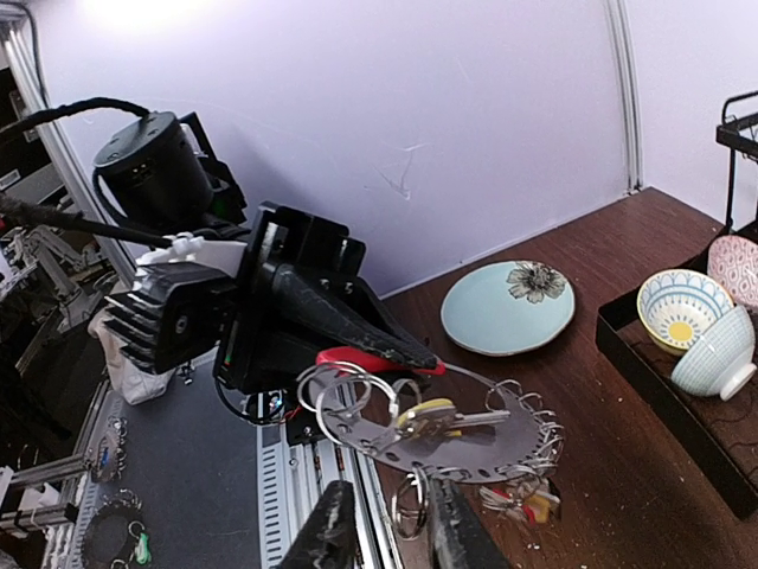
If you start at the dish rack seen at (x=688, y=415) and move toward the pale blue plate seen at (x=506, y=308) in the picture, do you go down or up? up
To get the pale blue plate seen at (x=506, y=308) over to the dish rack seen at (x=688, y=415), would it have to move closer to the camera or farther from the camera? closer
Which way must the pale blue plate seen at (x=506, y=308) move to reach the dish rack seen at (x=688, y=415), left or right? right
